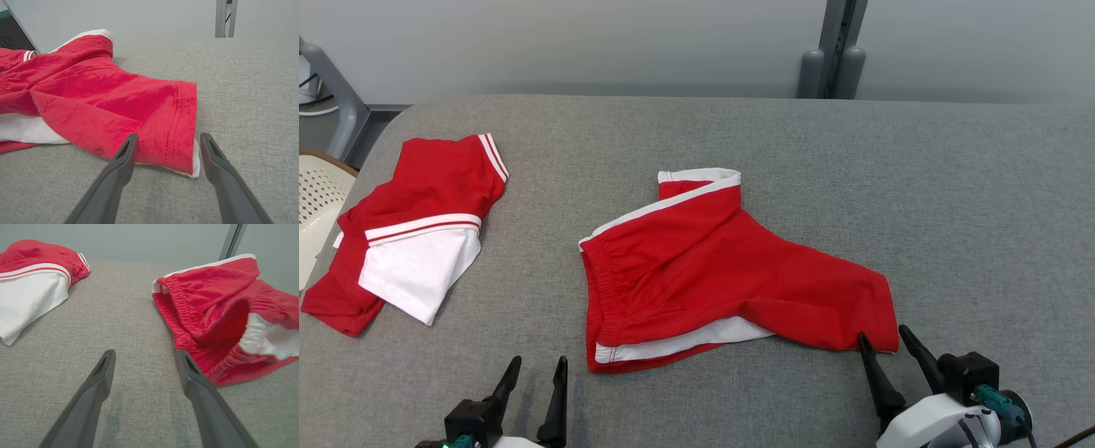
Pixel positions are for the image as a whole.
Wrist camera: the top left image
Camera-to-point (14,170) range? A rough figure will do.
16 centimetres
Who's closer to the camera, point (76,126) or point (88,181)?
Point (88,181)
Which of point (155,148) and the shorts at (107,103) is at the greater distance from the camera?
The shorts at (107,103)
Going by depth from the camera, is point (248,134) the nearer one relative to point (149,94)? True or false?
True
depth from camera for point (16,32)
A rough figure will do.
150 centimetres
